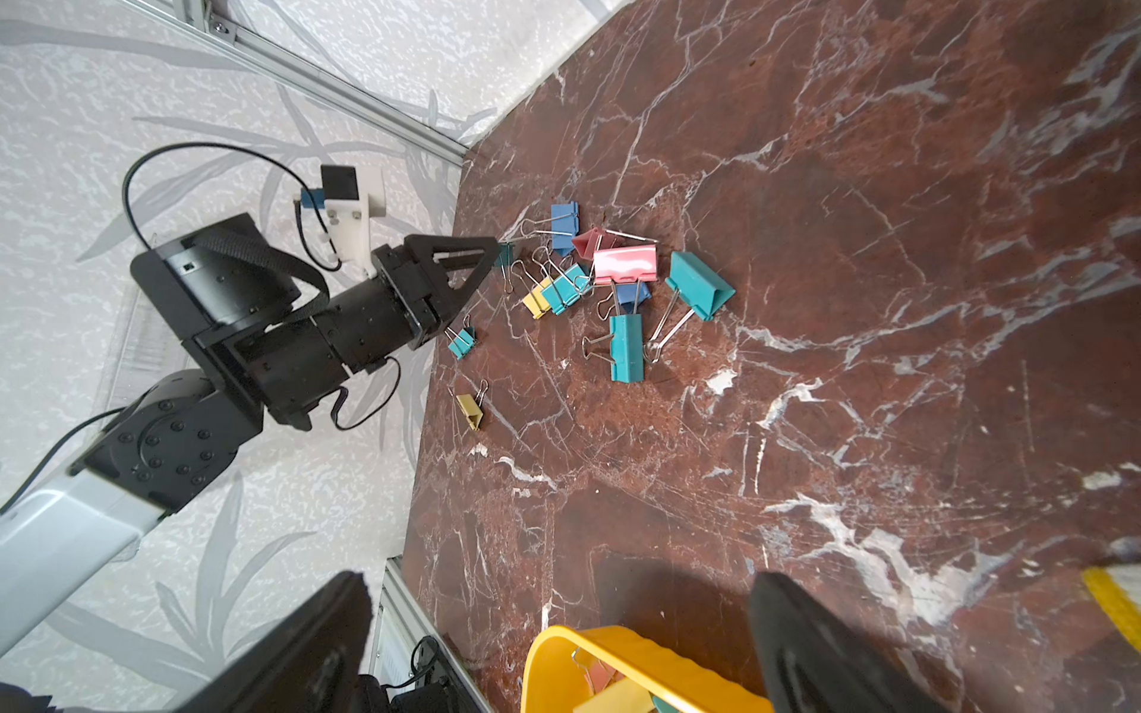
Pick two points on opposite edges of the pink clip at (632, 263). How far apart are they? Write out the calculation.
Actual size ≈ 5.0 cm
Endpoints: (594, 267), (656, 262)
Size in the image = sqrt((656 - 594)^2 + (267 - 262)^2) = 62 px
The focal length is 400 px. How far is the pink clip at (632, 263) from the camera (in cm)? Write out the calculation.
Depth = focal length * actual size / size in the image = 400 * 5.0 / 62 = 32.3 cm
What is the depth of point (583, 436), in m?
0.38
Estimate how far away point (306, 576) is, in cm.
66.1
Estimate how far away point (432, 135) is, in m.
0.74
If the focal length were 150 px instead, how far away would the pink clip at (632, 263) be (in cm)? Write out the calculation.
Depth = focal length * actual size / size in the image = 150 * 5.0 / 62 = 12.1 cm
